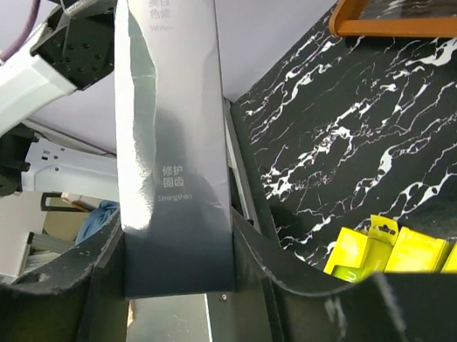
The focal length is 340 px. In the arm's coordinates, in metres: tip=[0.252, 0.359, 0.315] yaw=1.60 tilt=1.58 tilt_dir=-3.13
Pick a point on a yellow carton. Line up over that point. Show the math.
Yellow carton: at (420, 253)
Going straight down, the gripper lands: right of the image
Gap right in the image ≈ 0.007 m, after correcting for the viewing angle (in raw pixels, the point is left of the landing spot)
Gap up in the image ≈ 0.058 m
Image right, in the arm's axes = (cos(yaw), sin(yaw)) = (cos(1.60), sin(1.60)) = (-0.029, 1.000)
Image up, in the arm's axes = (-sin(yaw), cos(yaw)) = (-1.000, -0.029)
Move = gap right × image right + gap up × image up = 0.007 × (-0.029, 1.000) + 0.058 × (-1.000, -0.029) = (-0.058, 0.005) m
New position = tip + move = (0.252, 0.359) + (-0.058, 0.005) = (0.194, 0.364) m
Length of the move = √((-0.058)² + 0.005²) = 0.058 m
Lined up to begin with (within 0.02 m)? 0.058 ≥ 0.02, so no
